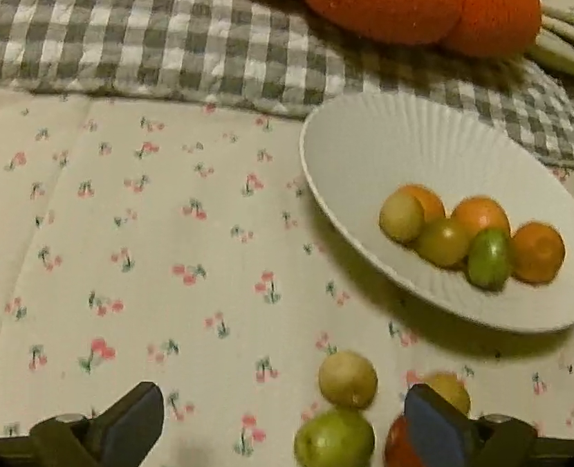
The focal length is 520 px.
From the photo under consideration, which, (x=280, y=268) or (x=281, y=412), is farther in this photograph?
(x=280, y=268)

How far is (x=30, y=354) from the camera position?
0.208m

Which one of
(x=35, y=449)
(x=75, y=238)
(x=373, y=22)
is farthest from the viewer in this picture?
(x=373, y=22)

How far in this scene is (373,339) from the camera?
10.09 inches

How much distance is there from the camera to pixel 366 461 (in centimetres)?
19.7

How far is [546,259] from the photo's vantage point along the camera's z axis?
27.8 cm

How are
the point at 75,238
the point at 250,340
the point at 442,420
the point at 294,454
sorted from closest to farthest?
the point at 442,420
the point at 294,454
the point at 250,340
the point at 75,238

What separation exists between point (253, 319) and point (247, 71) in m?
0.205

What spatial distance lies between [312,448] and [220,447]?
4.0cm

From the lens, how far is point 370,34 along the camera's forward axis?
386 millimetres

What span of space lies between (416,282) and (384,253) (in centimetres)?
2.7

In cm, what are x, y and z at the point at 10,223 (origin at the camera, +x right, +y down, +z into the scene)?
(-15.4, -0.8, 25.9)

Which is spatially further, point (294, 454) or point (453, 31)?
point (453, 31)

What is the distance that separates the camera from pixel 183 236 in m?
0.282

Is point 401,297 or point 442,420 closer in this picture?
point 442,420

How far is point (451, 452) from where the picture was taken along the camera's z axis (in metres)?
0.101

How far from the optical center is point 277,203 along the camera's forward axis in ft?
1.027

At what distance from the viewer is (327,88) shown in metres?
0.386

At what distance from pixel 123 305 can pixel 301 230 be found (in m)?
0.111

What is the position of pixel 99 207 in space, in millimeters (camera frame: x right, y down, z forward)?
(-107, -16, 283)

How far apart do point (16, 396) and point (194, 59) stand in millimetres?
267

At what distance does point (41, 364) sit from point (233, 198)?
0.150 metres

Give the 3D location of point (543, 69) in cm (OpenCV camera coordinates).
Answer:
(34.2, -22.5, 60.8)
